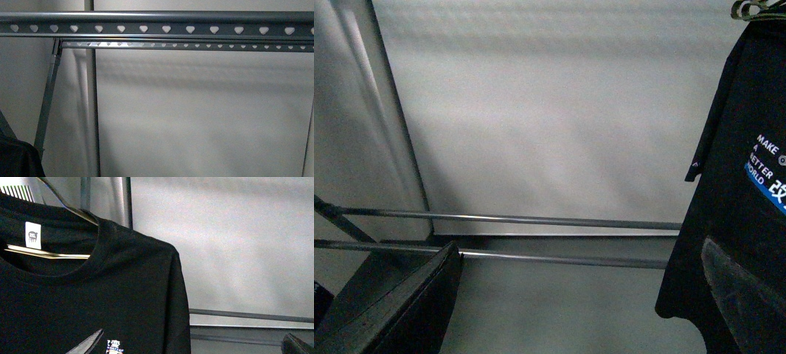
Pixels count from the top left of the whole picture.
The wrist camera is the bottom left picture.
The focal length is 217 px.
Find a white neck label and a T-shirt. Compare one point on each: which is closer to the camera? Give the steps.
White neck label: pixel (32, 234), depth ≈ 27.4 cm
T-shirt: pixel (125, 301), depth ≈ 32.6 cm
Compare the depths: 27.4 < 32.6
Closer to the camera: white neck label
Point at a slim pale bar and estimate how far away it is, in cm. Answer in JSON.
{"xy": [48, 254], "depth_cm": 28.3}
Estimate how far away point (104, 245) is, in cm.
27.1
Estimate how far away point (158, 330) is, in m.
0.355
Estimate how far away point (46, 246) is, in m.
0.280
